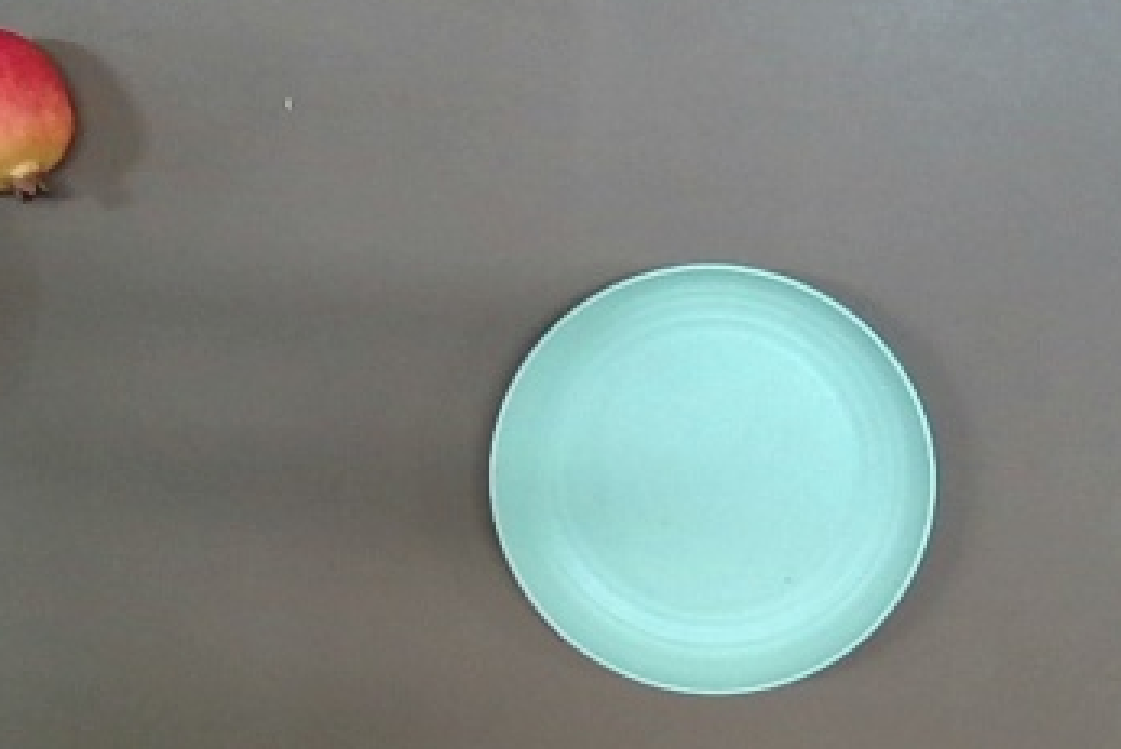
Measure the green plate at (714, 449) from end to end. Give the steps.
Actual size ≈ 22.5 cm
Opposite edges: (490, 479), (934, 479)
Apparent size = 934 − 490 = 444 px
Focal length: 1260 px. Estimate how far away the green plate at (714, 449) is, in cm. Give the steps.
Depth = focal length × actual size ÷ apparent size = 1260 × 22.5 ÷ 444 = 63.9 cm
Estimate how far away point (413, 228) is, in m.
0.641
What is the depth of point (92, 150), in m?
0.643
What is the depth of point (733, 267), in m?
0.619
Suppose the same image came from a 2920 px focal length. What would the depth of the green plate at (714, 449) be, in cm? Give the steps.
Depth = focal length × actual size ÷ apparent size = 2920 × 22.5 ÷ 444 = 148.0 cm
